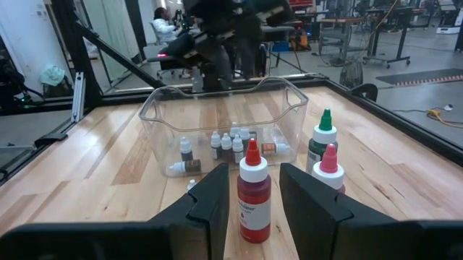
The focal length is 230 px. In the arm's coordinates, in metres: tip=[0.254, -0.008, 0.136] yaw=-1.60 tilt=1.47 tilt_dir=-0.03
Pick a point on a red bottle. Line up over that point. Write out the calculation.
Red bottle: at (255, 180)
Where the gripper would land: below the image
Error right in the image ~ 0.009 m
Error up in the image ~ 0.087 m
Image right, in the arm's axes = (cos(yaw), sin(yaw)) = (cos(-1.60), sin(-1.60)) = (-0.029, -1.000)
Image up, in the arm's axes = (-sin(yaw), cos(yaw)) = (1.000, -0.029)
Move = error right * image right + error up * image up = 0.009 * (-0.029, -1.000) + 0.087 * (1.000, -0.029) = (0.087, -0.012) m
New position = tip + move = (0.254, -0.008) + (0.087, -0.012) = (0.341, -0.020) m
Length of the move = sqrt(0.087**2 + (-0.012)**2) = 0.088 m
Lined up before moving (within 0.02 m)? 0.088 >= 0.02, so no
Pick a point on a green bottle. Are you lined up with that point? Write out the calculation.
Green bottle: at (323, 133)
Where the gripper would land: below the image
Error right in the image ~ 0.096 m
Error up in the image ~ 0.156 m
Image right, in the arm's axes = (cos(yaw), sin(yaw)) = (cos(-1.60), sin(-1.60)) = (-0.029, -1.000)
Image up, in the arm's axes = (-sin(yaw), cos(yaw)) = (1.000, -0.029)
Move = error right * image right + error up * image up = 0.096 * (-0.029, -1.000) + 0.156 * (1.000, -0.029) = (0.153, -0.101) m
New position = tip + move = (0.254, -0.008) + (0.153, -0.101) = (0.407, -0.109) m
Length of the move = sqrt(0.153**2 + (-0.101)**2) = 0.183 m
Lined up (within 0.02 m)? 0.183 >= 0.02, so no
